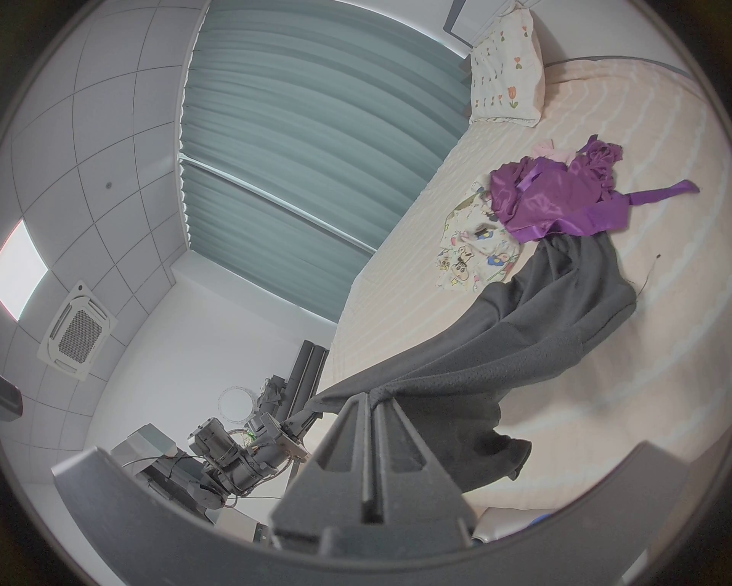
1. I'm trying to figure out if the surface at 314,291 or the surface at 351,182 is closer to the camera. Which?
The nearer one is the surface at 351,182.
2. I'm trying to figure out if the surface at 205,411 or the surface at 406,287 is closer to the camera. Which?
The nearer one is the surface at 406,287.
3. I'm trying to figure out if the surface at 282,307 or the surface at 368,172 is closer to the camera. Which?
The nearer one is the surface at 368,172.
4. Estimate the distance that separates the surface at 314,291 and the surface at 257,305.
3.0 feet
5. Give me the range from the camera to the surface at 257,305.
Around 8.9 feet.
